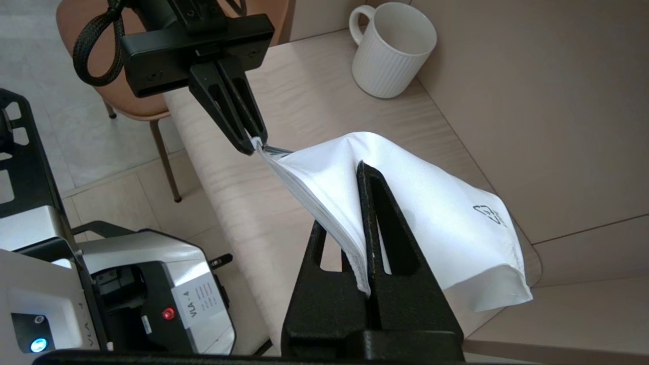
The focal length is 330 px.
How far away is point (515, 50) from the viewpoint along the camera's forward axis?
0.38m

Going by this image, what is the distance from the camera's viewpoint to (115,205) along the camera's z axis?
1177mm

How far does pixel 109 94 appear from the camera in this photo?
2.529ft

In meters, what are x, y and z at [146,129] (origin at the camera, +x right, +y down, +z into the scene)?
(-0.728, -0.214, 1.323)

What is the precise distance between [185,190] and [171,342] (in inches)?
23.51

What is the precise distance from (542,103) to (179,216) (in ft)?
3.78

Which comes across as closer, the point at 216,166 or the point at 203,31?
the point at 203,31

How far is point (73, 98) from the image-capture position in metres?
1.34

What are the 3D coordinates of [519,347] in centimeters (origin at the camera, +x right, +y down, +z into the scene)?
(17.0, 14.5, 28.3)

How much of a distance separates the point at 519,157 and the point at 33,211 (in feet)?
2.27

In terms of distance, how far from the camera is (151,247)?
85.6 centimetres

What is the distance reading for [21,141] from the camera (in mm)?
542

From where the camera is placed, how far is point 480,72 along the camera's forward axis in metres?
0.43

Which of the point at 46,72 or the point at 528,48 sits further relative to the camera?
the point at 46,72

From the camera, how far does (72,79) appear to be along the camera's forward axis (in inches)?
54.27

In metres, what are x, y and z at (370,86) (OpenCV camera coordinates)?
(0.066, -0.139, 0.480)

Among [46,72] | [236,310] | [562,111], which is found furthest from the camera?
[46,72]

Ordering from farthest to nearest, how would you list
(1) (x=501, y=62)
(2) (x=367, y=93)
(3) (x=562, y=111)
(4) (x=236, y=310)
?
(4) (x=236, y=310), (2) (x=367, y=93), (1) (x=501, y=62), (3) (x=562, y=111)

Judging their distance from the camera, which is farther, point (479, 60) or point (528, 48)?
point (479, 60)

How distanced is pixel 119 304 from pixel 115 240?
0.17 m

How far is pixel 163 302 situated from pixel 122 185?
0.61 metres

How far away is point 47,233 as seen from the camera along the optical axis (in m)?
0.48

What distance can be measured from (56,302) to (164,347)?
458 mm
